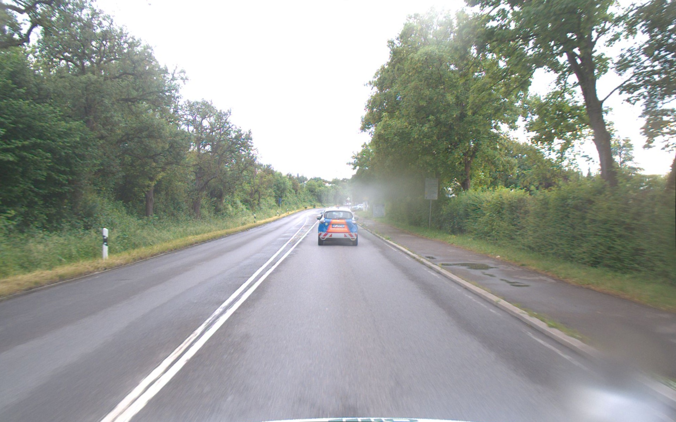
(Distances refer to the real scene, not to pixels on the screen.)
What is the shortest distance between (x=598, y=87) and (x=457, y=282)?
6.92 meters

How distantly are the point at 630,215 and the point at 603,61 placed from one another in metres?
4.48

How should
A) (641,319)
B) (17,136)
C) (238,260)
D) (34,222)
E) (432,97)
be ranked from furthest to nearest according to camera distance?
(432,97), (34,222), (17,136), (238,260), (641,319)

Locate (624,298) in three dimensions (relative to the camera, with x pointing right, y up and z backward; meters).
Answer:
(4.46, -1.38, -9.02)

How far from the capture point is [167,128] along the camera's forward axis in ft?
90.3

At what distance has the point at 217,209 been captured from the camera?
2140 inches

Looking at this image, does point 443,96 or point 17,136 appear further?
point 443,96

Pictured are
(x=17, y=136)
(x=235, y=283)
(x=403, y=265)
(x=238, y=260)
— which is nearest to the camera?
(x=235, y=283)

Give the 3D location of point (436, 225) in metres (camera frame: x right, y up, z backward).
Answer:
(5.44, -1.02, -33.41)

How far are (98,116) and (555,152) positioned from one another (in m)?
18.8

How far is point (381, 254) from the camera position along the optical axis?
18.5 metres

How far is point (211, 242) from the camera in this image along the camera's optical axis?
26066 millimetres

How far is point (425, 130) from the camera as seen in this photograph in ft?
96.7

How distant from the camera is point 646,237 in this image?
1192cm

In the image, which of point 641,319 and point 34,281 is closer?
point 641,319

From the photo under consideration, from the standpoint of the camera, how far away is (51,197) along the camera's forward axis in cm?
2228

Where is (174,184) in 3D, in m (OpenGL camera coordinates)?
(-11.28, 1.51, -37.99)

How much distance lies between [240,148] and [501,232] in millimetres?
28885

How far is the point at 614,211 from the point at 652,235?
1422 millimetres

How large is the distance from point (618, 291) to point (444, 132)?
22.7 meters

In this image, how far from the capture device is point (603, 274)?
37.4 feet

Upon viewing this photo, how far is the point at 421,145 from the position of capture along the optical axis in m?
30.0
